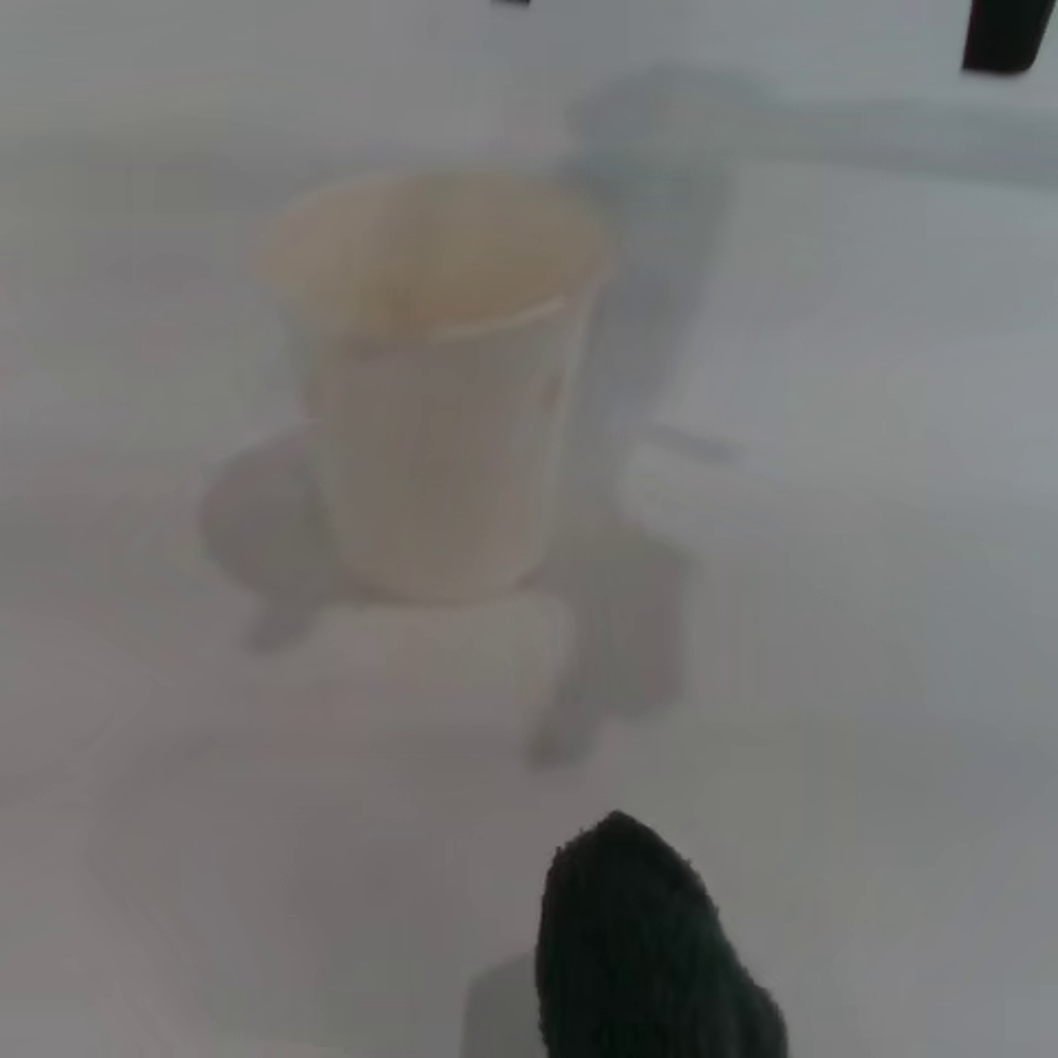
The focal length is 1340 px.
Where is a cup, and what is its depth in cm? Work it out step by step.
Location: (437, 287)
Edge pixels: (364, 580), (458, 172)
Apparent size = √((458 - 364)² + (580 - 172)²) = 419 px
Real size ≈ 9.4 cm
Distance from the camera = focal length × real size / apparent size = 1340 × 9.4 / 419 = 30.1 cm
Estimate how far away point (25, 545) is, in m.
0.327
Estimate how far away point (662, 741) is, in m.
0.275
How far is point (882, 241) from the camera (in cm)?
42.6
